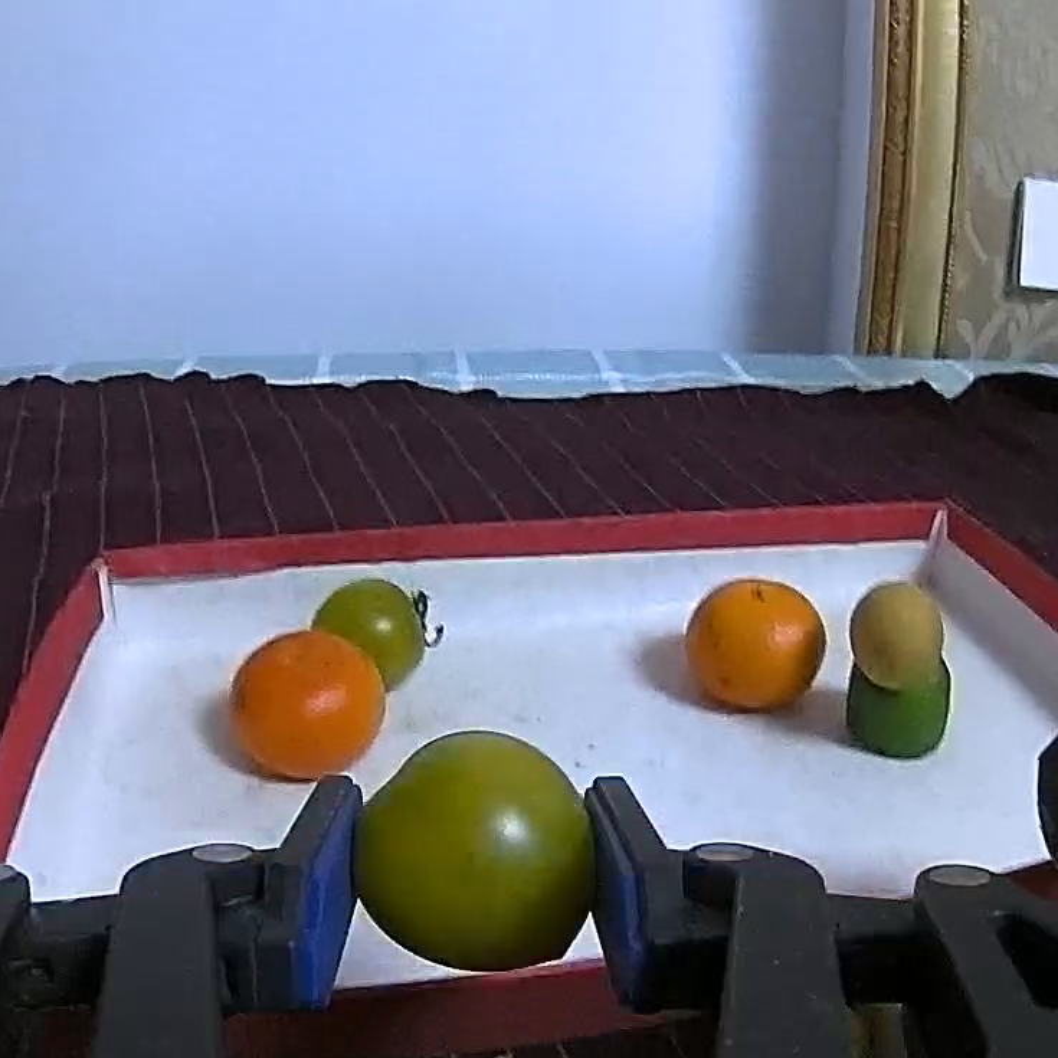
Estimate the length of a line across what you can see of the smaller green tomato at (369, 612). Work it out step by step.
Actual span ≈ 3.4 cm
Edge pixels: (339, 586), (424, 658)
Span in pixels = sqrt((424 - 339)^2 + (658 - 586)^2) = 111 px
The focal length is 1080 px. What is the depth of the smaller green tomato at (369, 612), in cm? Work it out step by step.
Distance from the camera = focal length * actual span / span in pixels = 1080 * 3.4 / 111 = 33.1 cm
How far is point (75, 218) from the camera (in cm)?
92.3
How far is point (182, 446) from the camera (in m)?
0.534
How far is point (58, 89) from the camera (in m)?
0.874
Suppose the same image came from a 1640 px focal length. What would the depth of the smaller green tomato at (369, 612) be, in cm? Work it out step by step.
Distance from the camera = focal length * actual span / span in pixels = 1640 * 3.4 / 111 = 50.2 cm
